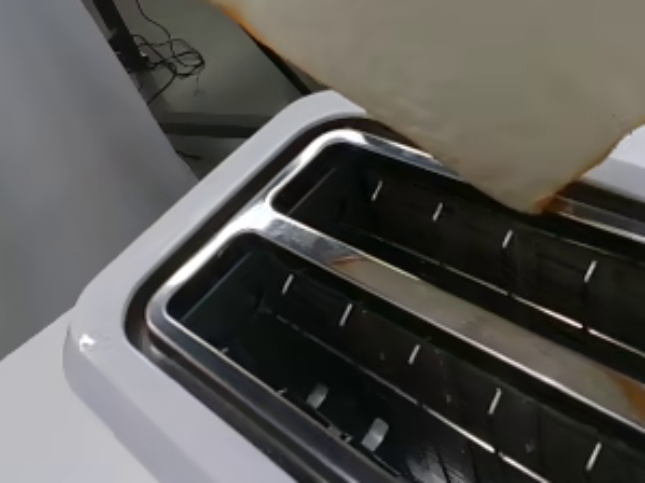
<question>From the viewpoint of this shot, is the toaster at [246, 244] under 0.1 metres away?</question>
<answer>No</answer>
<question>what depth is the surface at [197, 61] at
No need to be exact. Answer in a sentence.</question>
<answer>From the lens, the surface at [197, 61] is about 2.1 metres away.</answer>
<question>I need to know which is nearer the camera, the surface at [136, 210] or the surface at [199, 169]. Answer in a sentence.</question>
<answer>Between the surface at [136, 210] and the surface at [199, 169], the one closer to the camera is the surface at [136, 210].</answer>
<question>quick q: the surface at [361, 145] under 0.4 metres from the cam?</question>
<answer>Yes</answer>
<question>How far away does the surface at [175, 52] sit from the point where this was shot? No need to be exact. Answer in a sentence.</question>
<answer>Relative to the camera, the surface at [175, 52] sits at a depth of 2.2 metres.</answer>
